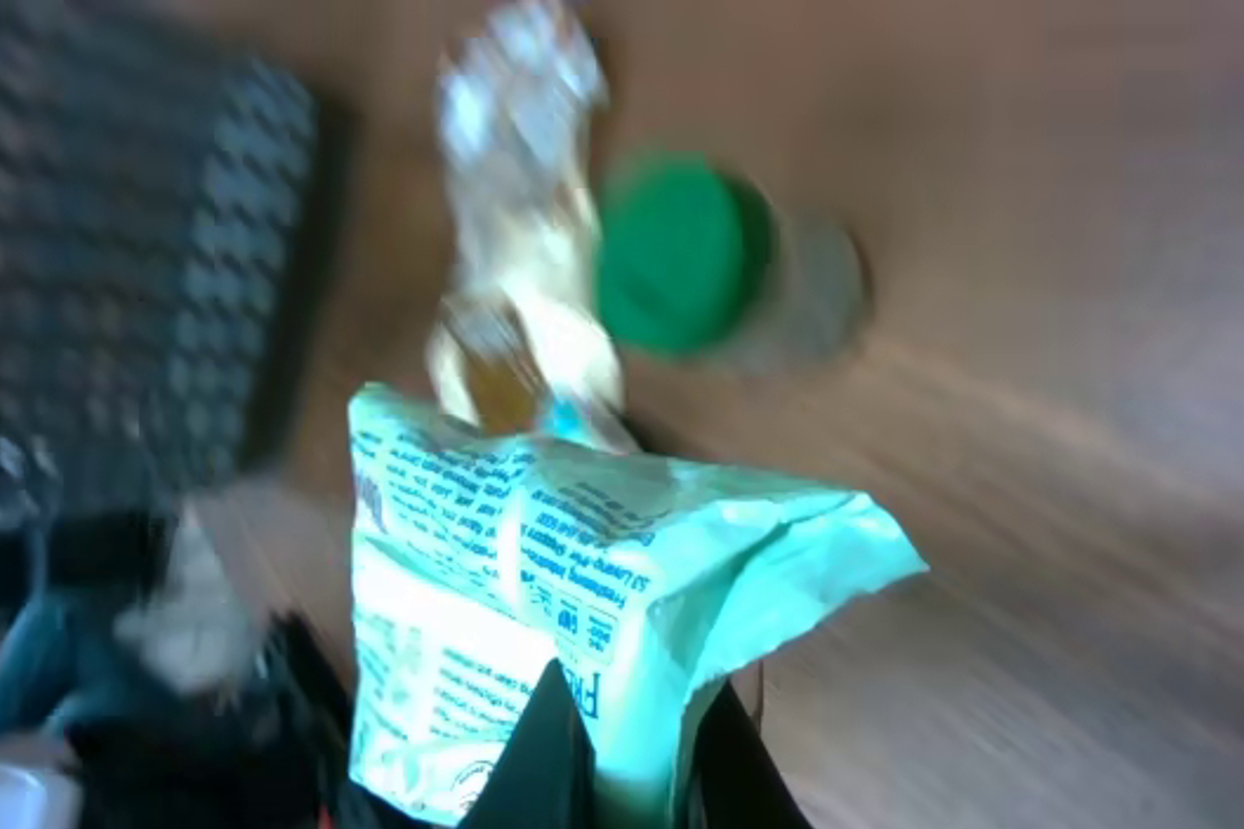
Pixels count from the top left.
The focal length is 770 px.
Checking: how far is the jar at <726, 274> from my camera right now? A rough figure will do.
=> 22 cm
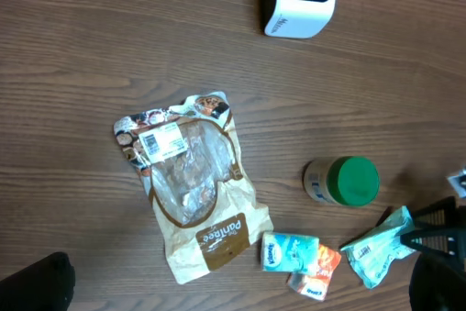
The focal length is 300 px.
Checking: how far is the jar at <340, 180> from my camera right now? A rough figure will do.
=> 37 cm
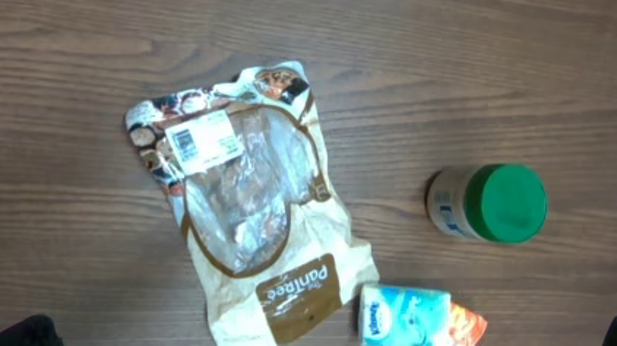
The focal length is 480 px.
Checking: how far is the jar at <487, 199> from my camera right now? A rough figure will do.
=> 38 cm
